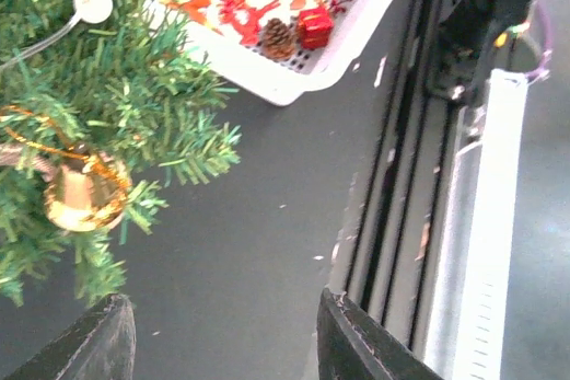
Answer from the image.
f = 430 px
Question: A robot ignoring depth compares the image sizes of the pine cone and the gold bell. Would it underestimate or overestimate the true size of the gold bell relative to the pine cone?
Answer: Overestimate.

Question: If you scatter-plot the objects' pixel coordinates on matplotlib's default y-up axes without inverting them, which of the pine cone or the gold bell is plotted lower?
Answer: The pine cone.

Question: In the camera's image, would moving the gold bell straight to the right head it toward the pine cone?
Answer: Yes.

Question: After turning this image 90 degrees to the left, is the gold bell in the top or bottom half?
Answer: Bottom.

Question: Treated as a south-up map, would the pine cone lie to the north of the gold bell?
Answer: No.

